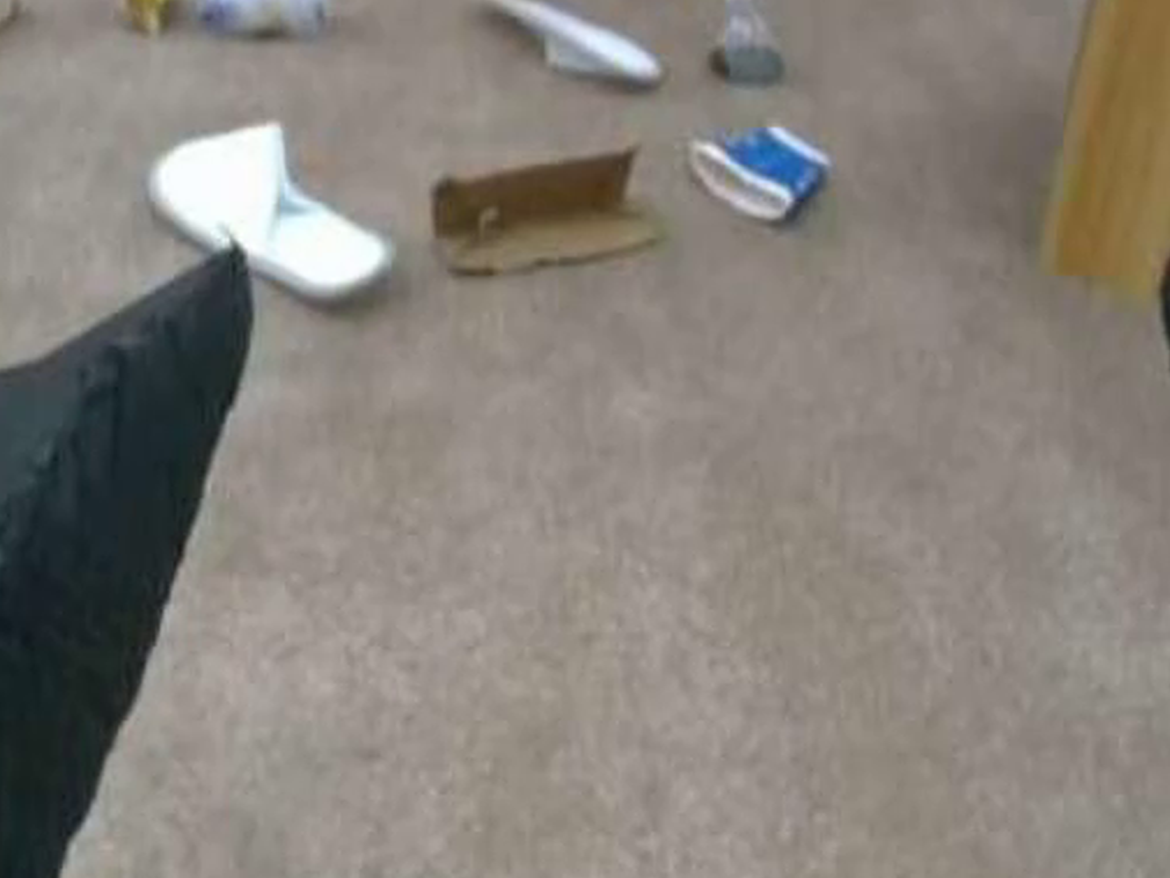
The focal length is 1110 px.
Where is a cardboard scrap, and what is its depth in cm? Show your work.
Location: (522, 216)
Edge pixels: (434, 232), (631, 201)
Size in pixels = √((631 - 434)² + (232 - 201)²) = 199 px
True size ≈ 19.5 cm
Depth = focal length · true size / size in pixels = 1110 · 19.5 / 199 = 108.8 cm
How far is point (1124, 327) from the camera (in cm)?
102.1
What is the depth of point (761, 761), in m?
0.650
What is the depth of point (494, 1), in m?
1.362
